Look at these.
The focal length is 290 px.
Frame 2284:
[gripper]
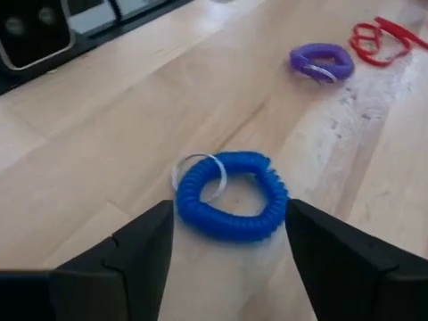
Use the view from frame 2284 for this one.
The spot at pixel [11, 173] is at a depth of 12.5 cm.
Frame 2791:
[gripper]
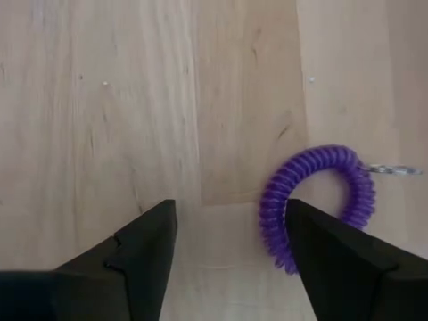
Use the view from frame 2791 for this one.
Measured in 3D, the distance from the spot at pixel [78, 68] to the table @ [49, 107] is 1.7 cm.
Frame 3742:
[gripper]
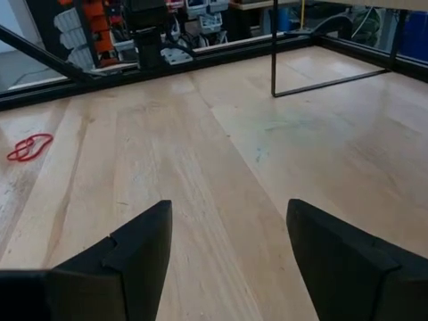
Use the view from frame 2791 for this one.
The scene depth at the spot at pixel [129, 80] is 10.4 cm.
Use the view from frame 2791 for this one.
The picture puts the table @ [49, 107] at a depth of 9.7 cm.
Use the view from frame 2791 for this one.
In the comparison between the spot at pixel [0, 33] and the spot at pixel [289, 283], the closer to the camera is the spot at pixel [0, 33].
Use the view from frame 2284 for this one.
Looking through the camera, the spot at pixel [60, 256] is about 10.7 cm away.
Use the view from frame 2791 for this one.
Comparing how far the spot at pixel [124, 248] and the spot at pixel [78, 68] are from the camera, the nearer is the spot at pixel [124, 248].
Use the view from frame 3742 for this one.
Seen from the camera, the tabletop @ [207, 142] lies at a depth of 36.2 cm.
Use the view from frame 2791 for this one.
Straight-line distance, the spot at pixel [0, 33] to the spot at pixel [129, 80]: 4.4 cm.
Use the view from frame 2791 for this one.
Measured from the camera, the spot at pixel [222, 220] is 11.1 cm away.
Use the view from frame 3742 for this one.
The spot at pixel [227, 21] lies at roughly 220.2 cm from the camera.
